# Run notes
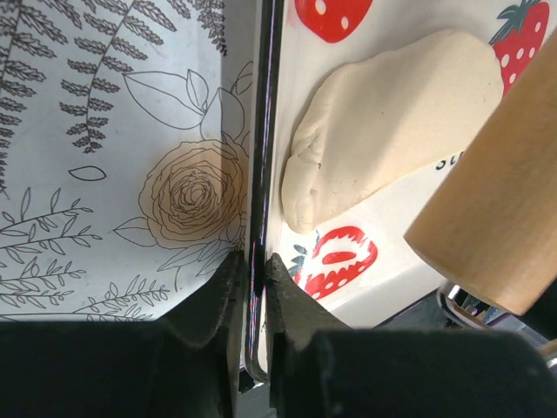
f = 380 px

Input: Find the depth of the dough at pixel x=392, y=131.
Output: 158 mm.
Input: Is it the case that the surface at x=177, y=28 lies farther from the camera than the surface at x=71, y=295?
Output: No.
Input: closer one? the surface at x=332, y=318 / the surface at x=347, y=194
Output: The surface at x=332, y=318.
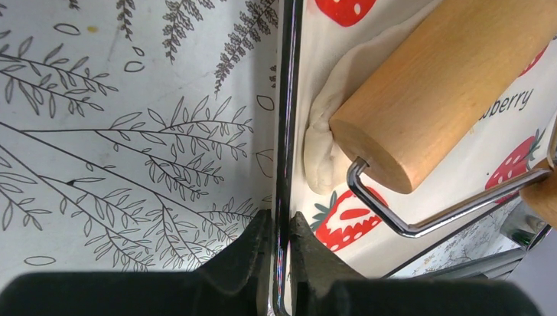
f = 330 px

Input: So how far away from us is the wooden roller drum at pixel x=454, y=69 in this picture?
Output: 114 mm.
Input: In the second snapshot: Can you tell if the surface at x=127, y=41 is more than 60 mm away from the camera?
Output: Yes.
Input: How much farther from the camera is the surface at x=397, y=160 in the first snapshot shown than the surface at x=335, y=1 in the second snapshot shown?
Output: 59 mm.
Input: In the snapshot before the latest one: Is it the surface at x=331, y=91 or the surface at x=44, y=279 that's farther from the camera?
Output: The surface at x=331, y=91.
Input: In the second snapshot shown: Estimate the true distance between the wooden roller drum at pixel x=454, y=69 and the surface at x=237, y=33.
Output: 75 mm.
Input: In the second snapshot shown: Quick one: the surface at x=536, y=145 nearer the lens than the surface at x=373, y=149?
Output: No.
